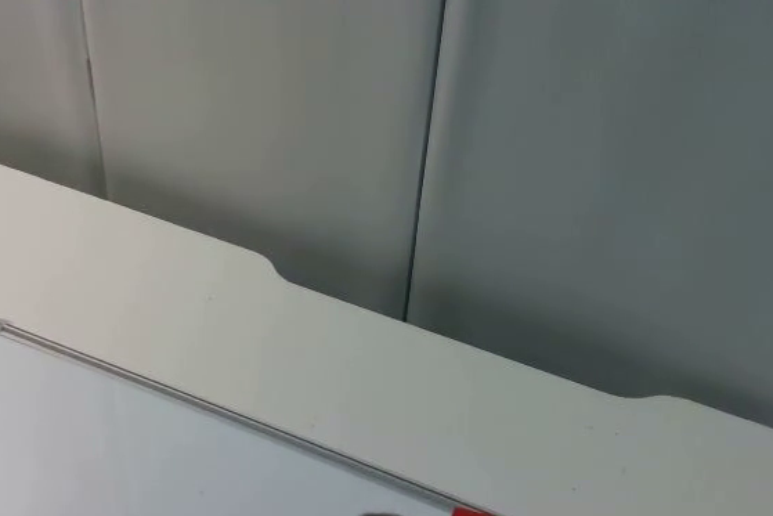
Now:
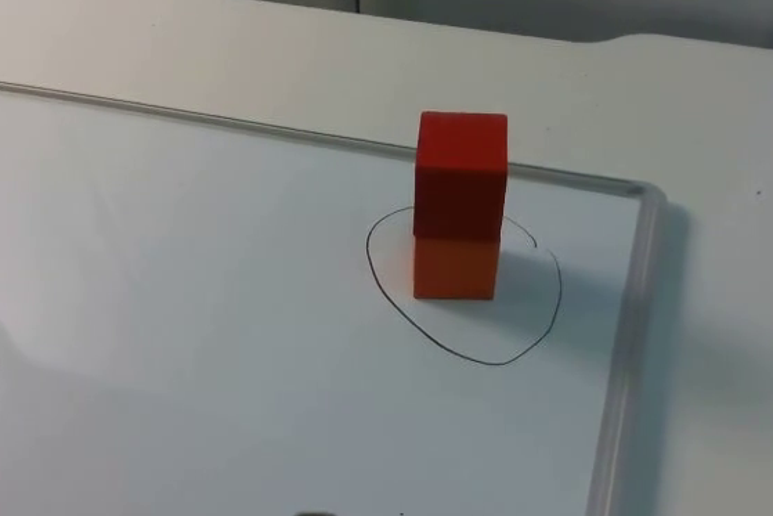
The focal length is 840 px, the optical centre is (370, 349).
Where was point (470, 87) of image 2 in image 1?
[503, 429]
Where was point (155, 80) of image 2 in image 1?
[203, 365]
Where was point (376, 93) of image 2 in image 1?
[411, 418]
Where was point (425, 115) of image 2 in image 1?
[458, 514]
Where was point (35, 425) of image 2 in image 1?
out of view
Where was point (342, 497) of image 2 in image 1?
out of view
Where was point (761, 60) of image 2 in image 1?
out of view
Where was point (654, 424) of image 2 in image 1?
out of view
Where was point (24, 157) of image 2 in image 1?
[59, 432]
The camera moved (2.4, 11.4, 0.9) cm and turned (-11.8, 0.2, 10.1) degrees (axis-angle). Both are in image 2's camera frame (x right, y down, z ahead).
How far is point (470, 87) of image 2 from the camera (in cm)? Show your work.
Match in image 1: (503, 429)
Lens distortion: small
With the camera's turn undone = (503, 429) rotated by (11.8, -0.2, -10.1) degrees = (497, 232)
Parallax in y = 232 - 87 = 145 px
Pixels from centre = 232 - 349 = -117 px
Depth = (focal length × move down - pixels from centre × move ahead) / parallax = (840 × 11.4 - (-117) × 0.9) / 145 = (9576 - (-105.3)) / 145 = 9681.3 / 145 = 66.8 cm
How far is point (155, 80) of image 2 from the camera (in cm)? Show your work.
Match in image 1: (203, 365)
Lens distortion: small
With the camera's turn undone = (203, 365) rotated by (11.8, -0.2, -10.1) degrees = (188, 221)
Parallax in y = 221 - 80 = 141 px
Pixels from centre = 221 - 349 = -128 px
Depth = (focal length × move down - pixels from centre × move ahead) / parallax = (840 × 11.4 - (-128) × 0.9) / 141 = (9576 - (-115.2)) / 141 = 9691.2 / 141 = 68.7 cm
